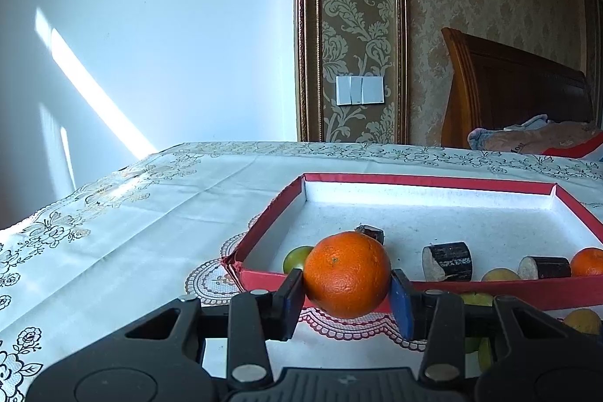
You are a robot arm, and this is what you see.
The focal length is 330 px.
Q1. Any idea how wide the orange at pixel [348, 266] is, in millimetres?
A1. Best guess: 40 millimetres.

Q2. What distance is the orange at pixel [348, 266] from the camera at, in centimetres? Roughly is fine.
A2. It's about 14 centimetres away.

